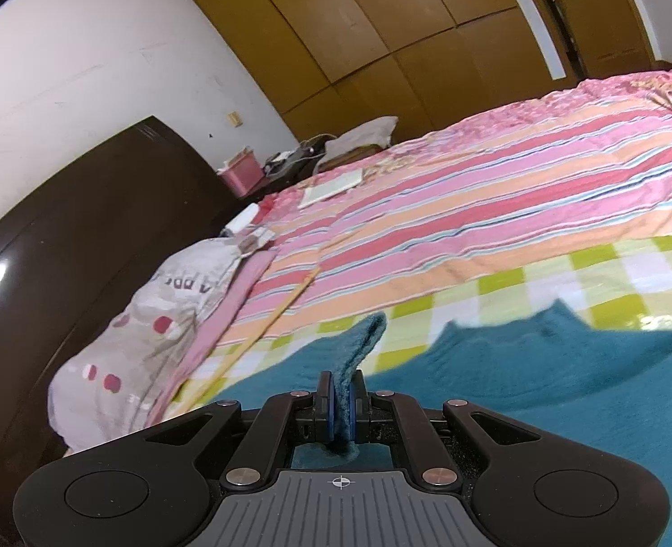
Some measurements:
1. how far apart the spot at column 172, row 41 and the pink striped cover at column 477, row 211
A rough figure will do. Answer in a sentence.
The spot at column 172, row 41 and the pink striped cover at column 477, row 211 sit about 1911mm from each other.
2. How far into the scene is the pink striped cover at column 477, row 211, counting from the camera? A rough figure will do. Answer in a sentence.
The pink striped cover at column 477, row 211 has a depth from the camera of 486mm.
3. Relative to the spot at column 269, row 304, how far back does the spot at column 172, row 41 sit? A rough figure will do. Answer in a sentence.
The distance from the camera to the spot at column 172, row 41 exceeds that to the spot at column 269, row 304 by 743mm.
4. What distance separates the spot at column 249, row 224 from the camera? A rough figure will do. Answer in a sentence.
The camera sees the spot at column 249, row 224 at a depth of 1141mm.
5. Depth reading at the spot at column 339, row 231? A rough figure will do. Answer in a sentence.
The camera is separated from the spot at column 339, row 231 by 723mm.
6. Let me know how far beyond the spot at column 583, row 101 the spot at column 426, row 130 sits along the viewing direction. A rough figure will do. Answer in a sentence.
In this image, the spot at column 426, row 130 is behind the spot at column 583, row 101 by roughly 1307mm.
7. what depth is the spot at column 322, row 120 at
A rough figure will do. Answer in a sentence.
The distance between the lens and the spot at column 322, row 120 is 2032mm.
